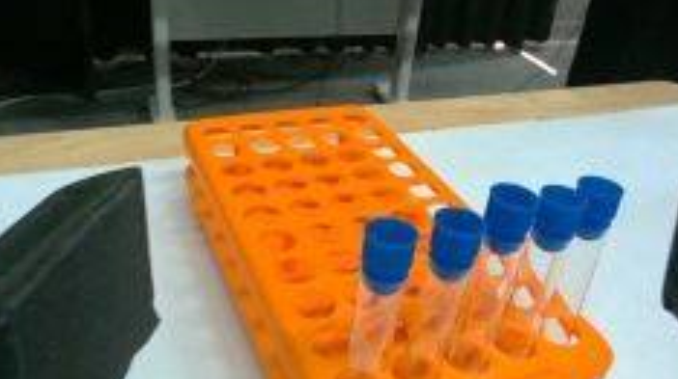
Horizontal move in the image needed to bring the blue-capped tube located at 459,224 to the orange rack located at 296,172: left.
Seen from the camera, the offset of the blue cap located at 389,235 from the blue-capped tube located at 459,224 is 0.9 inches left, 0.1 inches down and 0.3 inches back.
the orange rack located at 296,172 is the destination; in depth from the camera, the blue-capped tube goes farther
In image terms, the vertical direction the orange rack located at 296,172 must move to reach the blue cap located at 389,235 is down.
